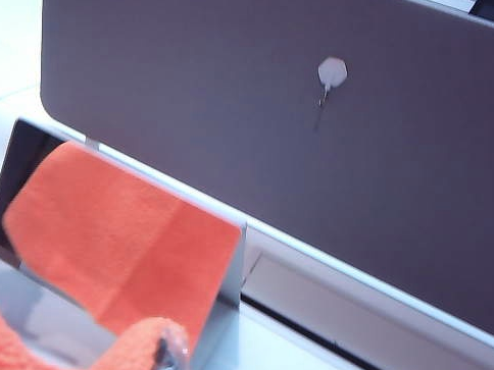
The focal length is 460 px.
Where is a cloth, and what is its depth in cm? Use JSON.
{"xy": [136, 253], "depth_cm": 32.6}
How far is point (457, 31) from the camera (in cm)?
44.1
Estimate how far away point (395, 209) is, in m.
0.541
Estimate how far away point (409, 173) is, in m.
0.517
